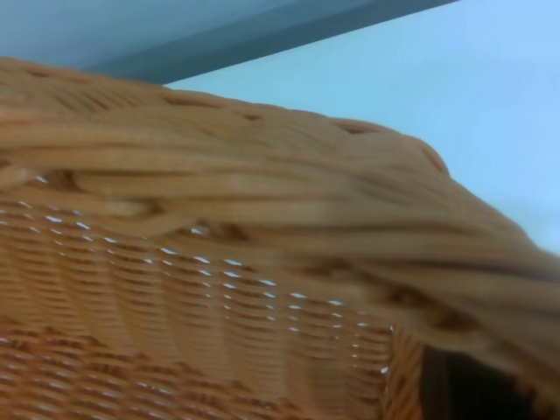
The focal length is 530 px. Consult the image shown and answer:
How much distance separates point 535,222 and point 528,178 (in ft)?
0.136

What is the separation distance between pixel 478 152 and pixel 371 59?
0.450ft

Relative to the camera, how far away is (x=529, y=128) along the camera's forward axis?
49.7 cm

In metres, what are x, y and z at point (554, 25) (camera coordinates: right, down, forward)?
(0.263, -0.178, 0.505)

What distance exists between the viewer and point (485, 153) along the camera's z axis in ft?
1.642

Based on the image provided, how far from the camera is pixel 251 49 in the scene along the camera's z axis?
0.566 metres

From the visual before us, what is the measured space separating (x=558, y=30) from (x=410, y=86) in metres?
0.145

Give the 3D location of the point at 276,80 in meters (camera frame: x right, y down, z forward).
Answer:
(0.001, -0.135, 0.539)

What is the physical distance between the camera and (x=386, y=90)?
1.710 feet

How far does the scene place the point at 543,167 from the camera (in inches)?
19.35

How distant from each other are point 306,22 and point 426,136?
0.174 meters

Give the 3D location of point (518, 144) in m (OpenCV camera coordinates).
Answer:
(0.225, -0.065, 0.497)

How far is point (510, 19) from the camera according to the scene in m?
0.512

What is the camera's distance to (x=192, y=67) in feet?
1.894

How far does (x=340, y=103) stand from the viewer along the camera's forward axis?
526 millimetres

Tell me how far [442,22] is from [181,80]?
268 millimetres

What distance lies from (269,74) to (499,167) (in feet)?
0.783

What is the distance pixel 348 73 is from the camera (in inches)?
20.82
